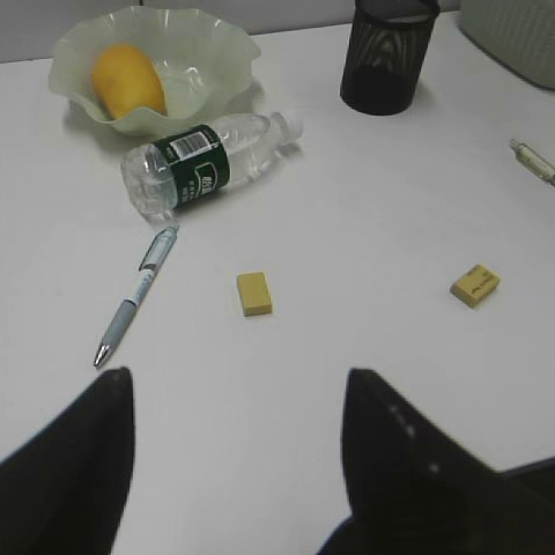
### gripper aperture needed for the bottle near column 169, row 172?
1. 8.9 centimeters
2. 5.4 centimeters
2

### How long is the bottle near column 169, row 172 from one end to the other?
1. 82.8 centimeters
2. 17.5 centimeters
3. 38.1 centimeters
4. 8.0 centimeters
2

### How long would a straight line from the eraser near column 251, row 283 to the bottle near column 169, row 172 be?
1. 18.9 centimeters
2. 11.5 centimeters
2

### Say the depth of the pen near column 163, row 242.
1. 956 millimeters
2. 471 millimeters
2

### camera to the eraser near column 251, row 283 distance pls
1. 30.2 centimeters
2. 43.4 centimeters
2

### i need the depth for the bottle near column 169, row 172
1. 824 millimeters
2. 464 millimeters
2

